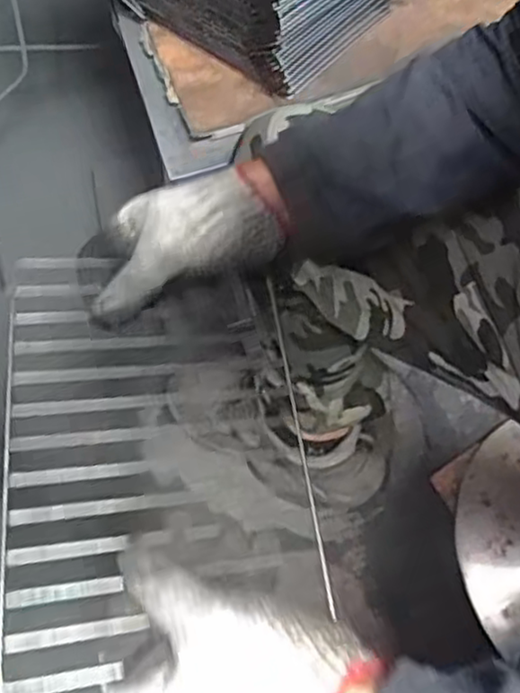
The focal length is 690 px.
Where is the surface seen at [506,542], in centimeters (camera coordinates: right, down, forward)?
(30.8, 23.2, 95.1)

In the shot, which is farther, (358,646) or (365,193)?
(365,193)

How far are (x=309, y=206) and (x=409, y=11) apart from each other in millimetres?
432

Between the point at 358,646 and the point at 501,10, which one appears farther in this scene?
the point at 501,10

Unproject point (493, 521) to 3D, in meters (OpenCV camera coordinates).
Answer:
(0.298, 0.211, 0.965)

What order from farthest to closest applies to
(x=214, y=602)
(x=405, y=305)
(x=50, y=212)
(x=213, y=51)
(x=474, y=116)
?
(x=50, y=212) → (x=213, y=51) → (x=405, y=305) → (x=474, y=116) → (x=214, y=602)

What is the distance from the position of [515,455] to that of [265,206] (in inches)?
26.74

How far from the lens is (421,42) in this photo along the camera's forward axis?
0.745 m

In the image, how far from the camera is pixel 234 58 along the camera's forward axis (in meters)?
0.697

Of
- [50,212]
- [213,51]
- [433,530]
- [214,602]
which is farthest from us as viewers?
[50,212]

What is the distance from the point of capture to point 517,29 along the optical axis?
434mm

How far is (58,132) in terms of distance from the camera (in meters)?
1.266

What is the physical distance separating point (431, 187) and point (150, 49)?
1.457 ft

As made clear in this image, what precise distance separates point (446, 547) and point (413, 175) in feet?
2.000

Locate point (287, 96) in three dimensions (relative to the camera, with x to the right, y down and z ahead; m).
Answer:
(0.030, -0.264, 0.689)

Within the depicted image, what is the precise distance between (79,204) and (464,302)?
3.084 feet

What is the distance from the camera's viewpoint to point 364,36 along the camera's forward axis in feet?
2.413

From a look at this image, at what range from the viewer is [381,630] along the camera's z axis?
91.4 centimetres

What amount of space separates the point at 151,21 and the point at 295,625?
2.169 feet

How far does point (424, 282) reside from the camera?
580mm

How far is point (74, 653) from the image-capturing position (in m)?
0.409

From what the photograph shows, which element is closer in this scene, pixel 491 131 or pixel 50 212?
pixel 491 131

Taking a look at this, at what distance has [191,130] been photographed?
2.247ft
